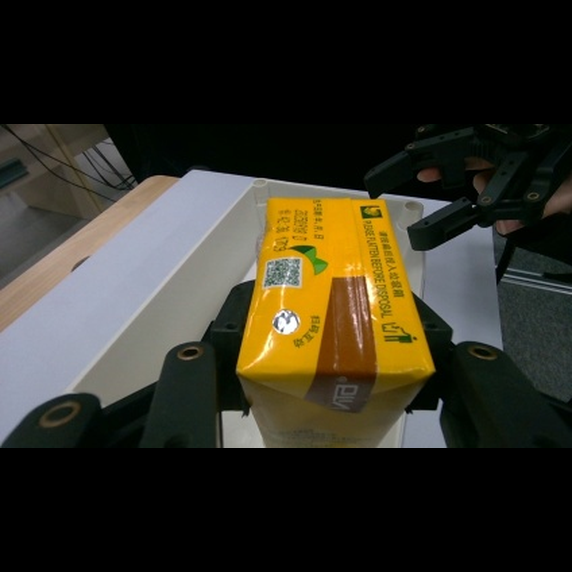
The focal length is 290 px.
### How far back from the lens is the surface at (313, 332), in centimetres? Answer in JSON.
{"value_cm": 6.8}

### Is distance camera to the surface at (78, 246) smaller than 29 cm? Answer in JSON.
{"value": false}

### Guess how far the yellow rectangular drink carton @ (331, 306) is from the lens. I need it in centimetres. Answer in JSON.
{"value_cm": 7.2}

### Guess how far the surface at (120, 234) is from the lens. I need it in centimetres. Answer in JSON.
{"value_cm": 42.2}

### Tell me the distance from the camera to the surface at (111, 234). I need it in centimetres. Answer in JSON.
{"value_cm": 44.5}

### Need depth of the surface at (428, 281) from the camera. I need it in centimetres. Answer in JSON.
{"value_cm": 32.6}

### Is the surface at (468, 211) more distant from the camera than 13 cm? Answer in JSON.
{"value": true}

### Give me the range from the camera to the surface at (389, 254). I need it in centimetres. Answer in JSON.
{"value_cm": 8.2}

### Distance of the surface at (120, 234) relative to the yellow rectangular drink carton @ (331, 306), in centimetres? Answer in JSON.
{"value_cm": 43.8}

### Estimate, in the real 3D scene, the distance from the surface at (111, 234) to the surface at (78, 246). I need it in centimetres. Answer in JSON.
{"value_cm": 4.8}

